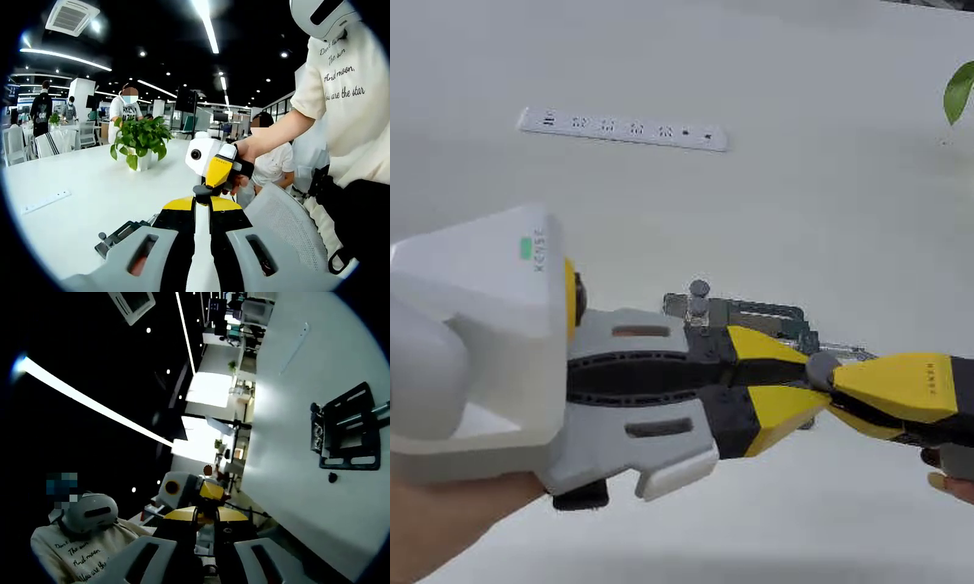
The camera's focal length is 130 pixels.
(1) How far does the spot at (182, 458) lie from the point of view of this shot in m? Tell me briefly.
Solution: Estimated at 4.94 m.
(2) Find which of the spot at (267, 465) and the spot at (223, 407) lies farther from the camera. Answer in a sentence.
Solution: The spot at (223, 407) is further.
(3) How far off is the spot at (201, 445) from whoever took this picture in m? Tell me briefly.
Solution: Close to 4.67 m.
